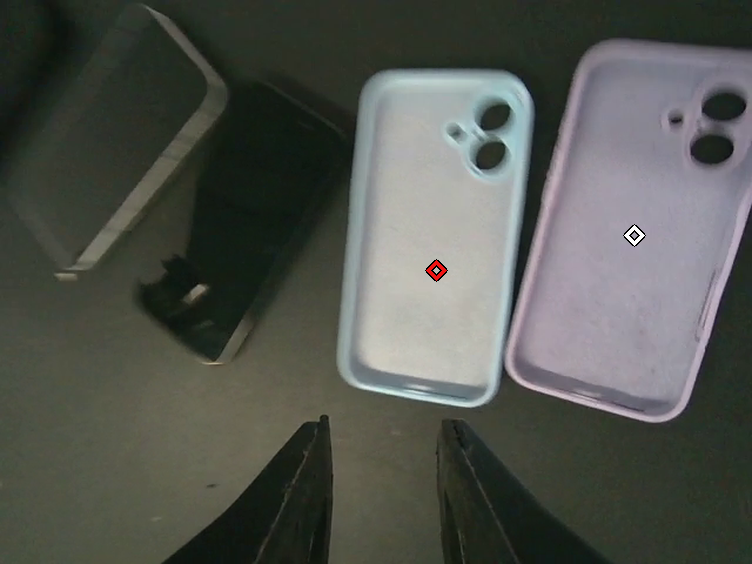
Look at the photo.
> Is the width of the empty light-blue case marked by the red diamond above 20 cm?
no
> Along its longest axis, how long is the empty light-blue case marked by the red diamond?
15.7 cm
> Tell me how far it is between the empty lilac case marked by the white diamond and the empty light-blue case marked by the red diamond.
8.7 cm
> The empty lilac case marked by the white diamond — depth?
19.8 cm
